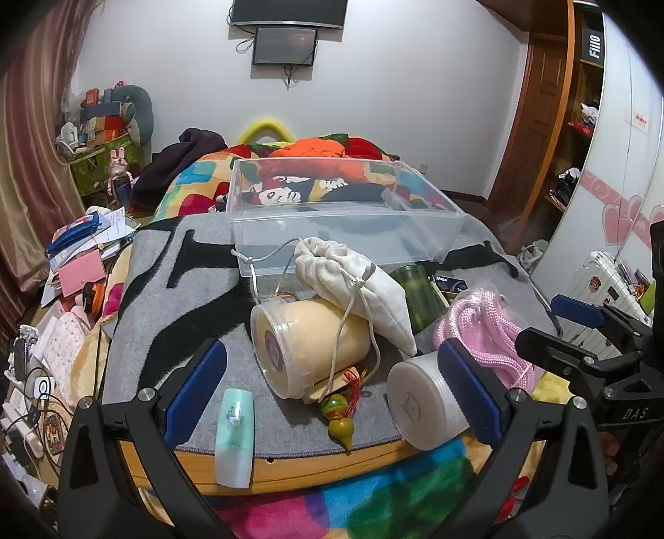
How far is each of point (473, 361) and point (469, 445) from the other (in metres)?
0.162

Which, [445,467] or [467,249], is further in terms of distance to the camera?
[467,249]

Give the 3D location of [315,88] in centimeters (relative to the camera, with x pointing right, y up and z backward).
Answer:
(-11.9, 123.9, -144.1)

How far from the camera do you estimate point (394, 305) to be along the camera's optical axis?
15.8cm

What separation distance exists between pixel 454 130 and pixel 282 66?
1492 mm

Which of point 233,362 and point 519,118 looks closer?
point 233,362

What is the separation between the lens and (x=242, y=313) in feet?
0.708

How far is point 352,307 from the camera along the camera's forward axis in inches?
5.99

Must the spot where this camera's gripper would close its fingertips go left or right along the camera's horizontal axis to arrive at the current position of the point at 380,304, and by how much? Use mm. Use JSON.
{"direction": "right", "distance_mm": 29}

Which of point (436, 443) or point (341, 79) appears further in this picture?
point (341, 79)

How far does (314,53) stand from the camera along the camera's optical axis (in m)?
1.210

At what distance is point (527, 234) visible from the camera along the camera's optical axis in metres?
1.283

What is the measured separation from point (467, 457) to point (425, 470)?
0.142 ft

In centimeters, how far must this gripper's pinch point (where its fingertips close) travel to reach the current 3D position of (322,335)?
1.5

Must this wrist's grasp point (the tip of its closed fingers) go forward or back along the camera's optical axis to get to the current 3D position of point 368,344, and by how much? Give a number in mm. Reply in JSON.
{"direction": "forward", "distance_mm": 38}

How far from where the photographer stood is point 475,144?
6.272 feet

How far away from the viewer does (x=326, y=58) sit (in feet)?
4.254

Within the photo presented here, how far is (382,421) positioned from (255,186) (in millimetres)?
320

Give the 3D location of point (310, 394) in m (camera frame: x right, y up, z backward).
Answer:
(-0.014, -0.082, -0.149)

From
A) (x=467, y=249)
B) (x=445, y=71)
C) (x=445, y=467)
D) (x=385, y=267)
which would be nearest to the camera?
(x=445, y=467)

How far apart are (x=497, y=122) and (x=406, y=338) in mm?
2616

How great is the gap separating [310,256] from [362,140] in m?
0.978

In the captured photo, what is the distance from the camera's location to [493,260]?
13.20 inches

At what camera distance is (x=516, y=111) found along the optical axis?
1579mm

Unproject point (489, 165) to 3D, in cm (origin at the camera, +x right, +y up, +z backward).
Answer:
(159.1, 104.1, -208.4)

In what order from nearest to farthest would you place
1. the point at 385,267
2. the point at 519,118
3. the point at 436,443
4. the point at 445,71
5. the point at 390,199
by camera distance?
the point at 436,443 < the point at 385,267 < the point at 390,199 < the point at 445,71 < the point at 519,118

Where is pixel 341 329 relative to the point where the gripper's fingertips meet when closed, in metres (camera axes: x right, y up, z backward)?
(0.006, -0.002, -0.017)
